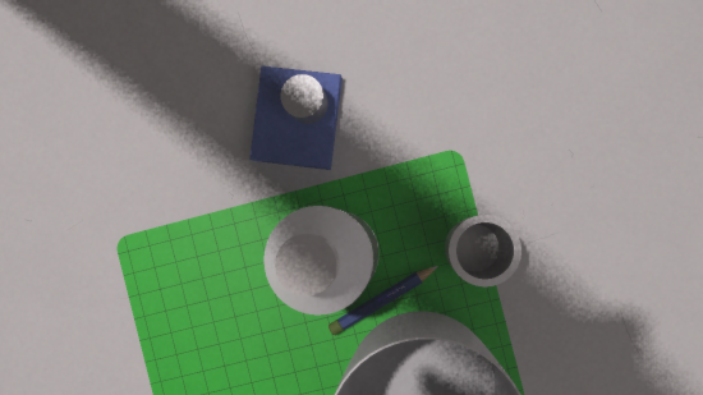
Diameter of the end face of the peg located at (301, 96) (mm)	28 mm
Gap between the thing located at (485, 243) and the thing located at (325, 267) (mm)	44 mm
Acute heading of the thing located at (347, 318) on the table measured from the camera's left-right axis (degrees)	32°
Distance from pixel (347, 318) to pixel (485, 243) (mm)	108 mm
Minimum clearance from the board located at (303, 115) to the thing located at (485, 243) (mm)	93 mm
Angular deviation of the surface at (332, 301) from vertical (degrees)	33°
